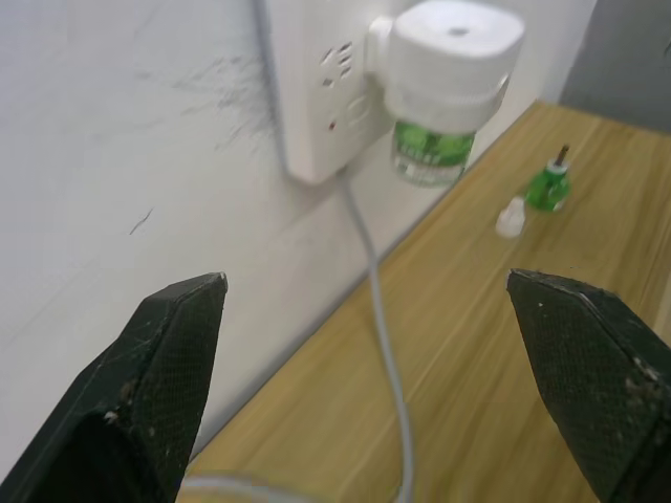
> I'm curious how wide the small white cap is.
0.026 m
> The length of the small white cap is what?
0.046 m
> How far from the camera would you say the small white cap is?
0.441 m
